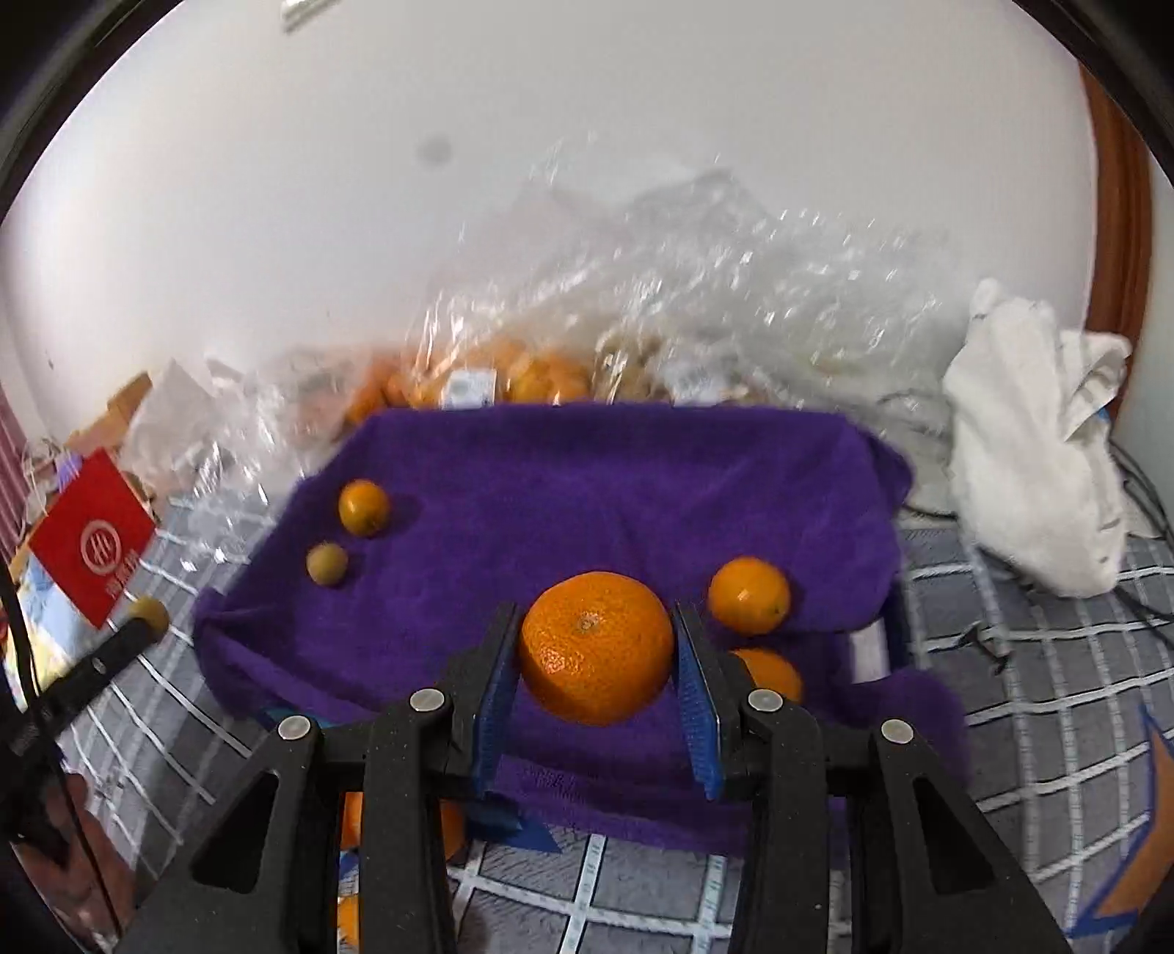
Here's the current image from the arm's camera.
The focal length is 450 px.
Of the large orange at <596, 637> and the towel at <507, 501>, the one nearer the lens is the large orange.
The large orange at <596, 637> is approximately 0.037 meters in width.
